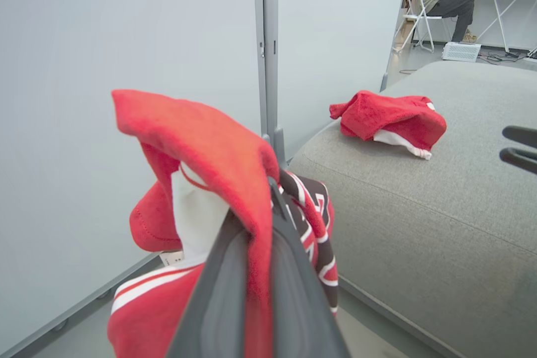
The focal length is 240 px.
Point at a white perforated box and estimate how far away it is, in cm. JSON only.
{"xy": [462, 51], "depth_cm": 235.6}
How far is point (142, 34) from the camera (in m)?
0.42
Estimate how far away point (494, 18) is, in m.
2.47
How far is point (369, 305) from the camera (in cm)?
47.4
